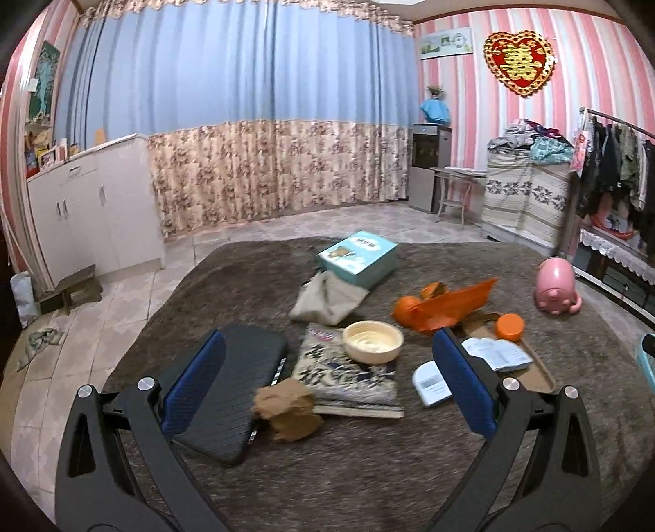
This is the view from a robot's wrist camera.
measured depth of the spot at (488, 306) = 0.313 meters
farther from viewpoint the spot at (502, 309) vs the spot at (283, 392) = the spot at (502, 309)
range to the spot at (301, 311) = 0.294 meters
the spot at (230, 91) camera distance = 1.710 meters
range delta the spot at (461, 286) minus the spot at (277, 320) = 0.058 meters
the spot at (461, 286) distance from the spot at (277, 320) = 0.280 meters
